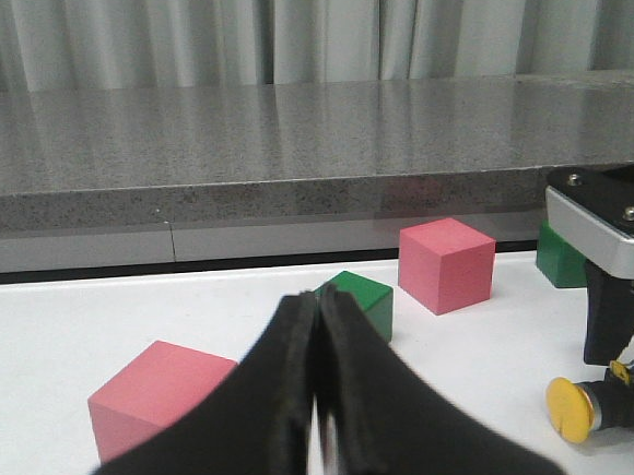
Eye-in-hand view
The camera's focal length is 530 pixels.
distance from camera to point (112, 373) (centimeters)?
It's 41.3 centimeters away.
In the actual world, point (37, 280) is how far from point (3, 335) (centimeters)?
~10.9 centimeters
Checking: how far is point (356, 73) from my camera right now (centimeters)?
108.2 centimeters, roughly.
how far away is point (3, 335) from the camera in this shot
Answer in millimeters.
462 millimeters from the camera.
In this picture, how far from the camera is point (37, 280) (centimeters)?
The depth is 56.1 centimeters.
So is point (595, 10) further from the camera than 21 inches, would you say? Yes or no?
Yes.
